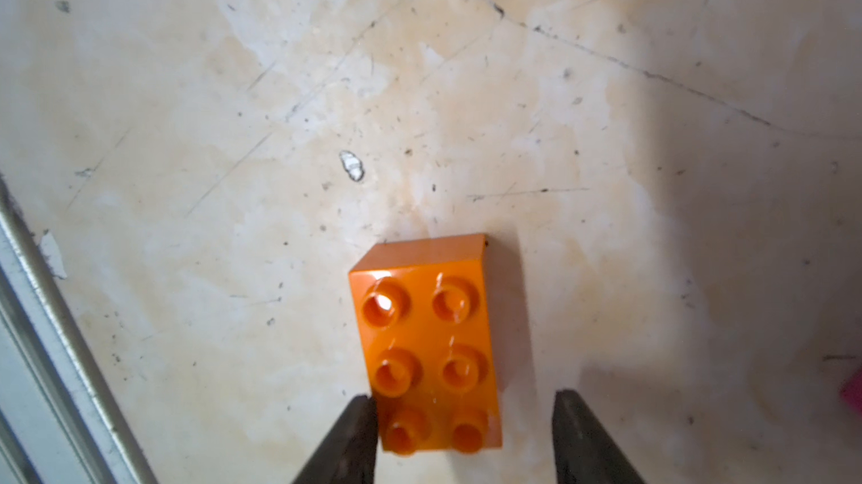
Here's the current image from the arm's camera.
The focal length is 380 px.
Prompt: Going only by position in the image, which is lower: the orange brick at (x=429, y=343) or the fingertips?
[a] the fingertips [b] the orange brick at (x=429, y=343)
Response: a

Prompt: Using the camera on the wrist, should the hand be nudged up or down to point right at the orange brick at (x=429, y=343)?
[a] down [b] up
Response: b

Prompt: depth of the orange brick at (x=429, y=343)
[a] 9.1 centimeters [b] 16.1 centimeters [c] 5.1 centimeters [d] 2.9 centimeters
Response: a

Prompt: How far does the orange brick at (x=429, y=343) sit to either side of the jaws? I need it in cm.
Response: 0.7 centimeters left

